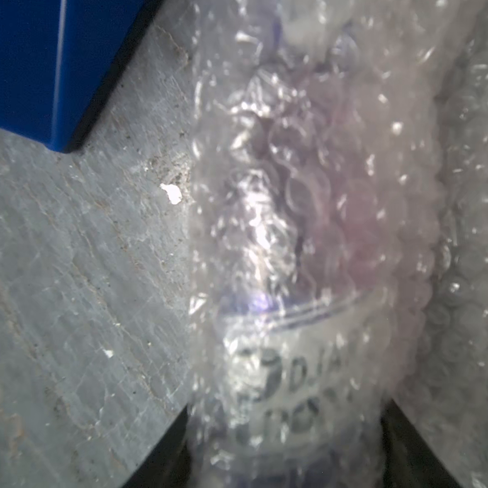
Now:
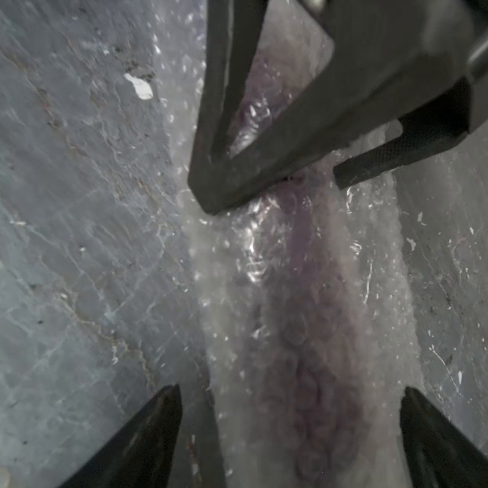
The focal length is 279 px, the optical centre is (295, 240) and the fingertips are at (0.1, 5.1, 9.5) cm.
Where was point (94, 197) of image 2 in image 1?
[151, 301]
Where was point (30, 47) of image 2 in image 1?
[106, 189]
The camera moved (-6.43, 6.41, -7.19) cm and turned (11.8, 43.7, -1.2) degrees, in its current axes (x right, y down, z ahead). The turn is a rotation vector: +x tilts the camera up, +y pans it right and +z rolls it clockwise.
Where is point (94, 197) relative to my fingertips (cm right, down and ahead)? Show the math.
Same point in image 1: (151, 301)
Lens distortion: small
Without the rotation = (151, 301) rotated by (-11.8, -43.7, 1.2) degrees = (-653, 550)
Disparity in x = -653 - 94 = -747 px
Pixels from centre = -653 - 295 = -948 px
Depth = (focal length * move right - pixels from centre * move ahead) / disparity = (279 * (-6.43) - (-948) * (-7.19)) / (-747) = (-1793.97 - 6816.12) / (-747) = -8610.09 / (-747) = 11.5 cm
Right of the camera = (x - centre x) * depth / focal length = (94 - 295) * 11.5 / 279 = -8.3 cm
Down from the camera = (y - centre y) * depth / focal length = (197 - 240) * 11.5 / 279 = -1.8 cm
From the fingertips = (right, down, depth) - fingertips = (-8.3, -1.8, 11.5) - (0.1, 5.1, 9.5) = (-8.4, -6.9, 2.0) cm
Between the fingers? no
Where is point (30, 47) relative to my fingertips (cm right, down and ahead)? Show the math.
Same point in image 1: (106, 189)
Lens distortion: small
Without the rotation = (106, 189) rotated by (-11.8, -43.7, 1.2) degrees = (-907, 175)
Disparity in x = -907 - 30 = -937 px
Pixels from centre = -907 - 295 = -1202 px
Depth = (focal length * move right - pixels from centre * move ahead) / disparity = (279 * (-6.43) - (-1202) * (-7.19)) / (-937) = (-1793.97 - 8642.38) / (-937) = -10436.35 / (-937) = 11.1 cm
Right of the camera ≈ -10.6 cm
Down from the camera ≈ -7.2 cm
From the fingertips = (right, down, depth) - fingertips = (-10.6, -7.2, 11.1) - (0.1, 5.1, 9.5) = (-10.7, -12.3, 1.6) cm
Between the fingers? no
